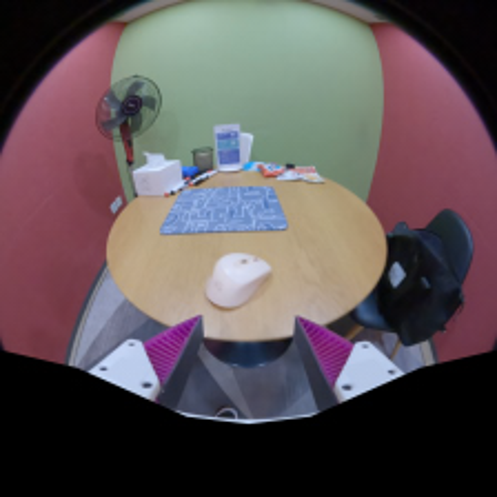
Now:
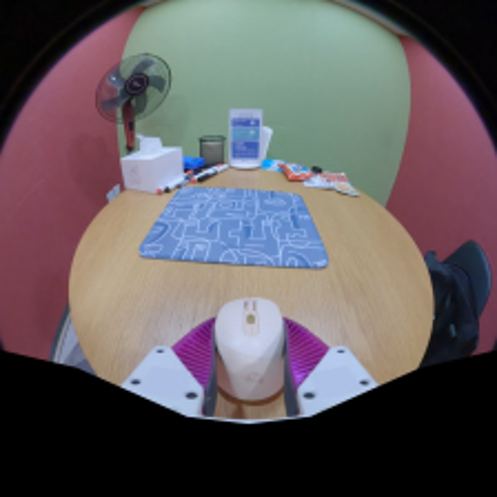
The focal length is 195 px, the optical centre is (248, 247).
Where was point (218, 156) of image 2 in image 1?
[208, 164]
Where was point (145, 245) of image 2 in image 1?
[164, 227]
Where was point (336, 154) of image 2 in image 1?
[315, 149]
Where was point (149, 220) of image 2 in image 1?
[163, 213]
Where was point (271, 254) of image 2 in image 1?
[248, 224]
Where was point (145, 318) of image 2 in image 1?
[169, 265]
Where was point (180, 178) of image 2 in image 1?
[181, 183]
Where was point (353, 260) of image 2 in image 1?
[308, 225]
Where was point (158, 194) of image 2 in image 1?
[166, 196]
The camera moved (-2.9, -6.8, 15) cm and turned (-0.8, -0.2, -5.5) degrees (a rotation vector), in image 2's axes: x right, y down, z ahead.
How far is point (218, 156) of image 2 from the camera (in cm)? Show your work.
In image 1: (208, 164)
Lens distortion: too large to triangulate
Estimated depth: about 57.2 cm
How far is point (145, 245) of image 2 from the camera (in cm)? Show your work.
In image 1: (164, 227)
Lens distortion: too large to triangulate
Estimated depth: about 28.3 cm
